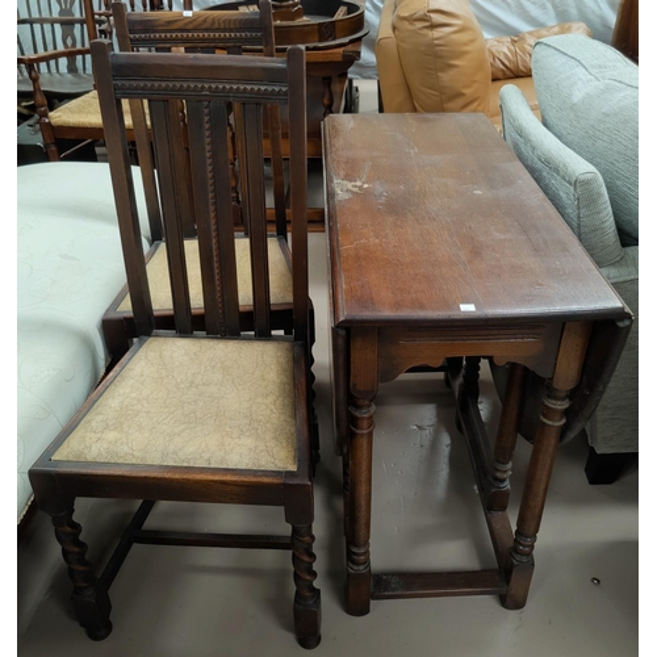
**Question:** Compare the wooden ladder back chair near x=188, y=372 with the beige cushion near x=195, y=409 and say which is bigger.
(a) the wooden ladder back chair
(b) the beige cushion
**Answer:** a

**Question:** Please report the distance between the lens and the wooden ladder back chair near x=188, y=372.
(a) 110 cm
(b) 441 cm
(c) 175 cm
(d) 278 cm
**Answer:** c

**Question:** Estimate the camera's range to the beige cushion near x=195, y=409.
(a) 79 cm
(b) 167 cm
**Answer:** b

